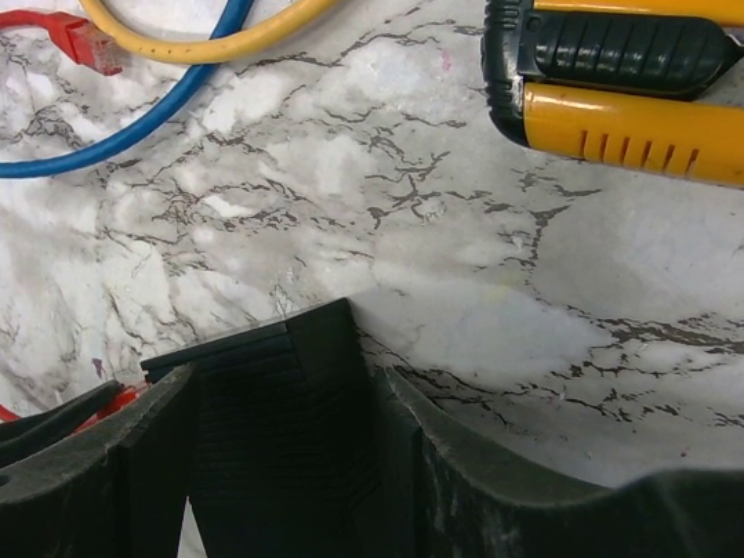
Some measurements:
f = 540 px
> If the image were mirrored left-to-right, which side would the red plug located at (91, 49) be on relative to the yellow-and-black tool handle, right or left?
Right.
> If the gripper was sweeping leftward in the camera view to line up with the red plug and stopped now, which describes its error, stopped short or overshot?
Stopped short.
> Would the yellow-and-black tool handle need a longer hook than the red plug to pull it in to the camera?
No.
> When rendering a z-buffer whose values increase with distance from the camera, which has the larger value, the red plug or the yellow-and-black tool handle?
The red plug.
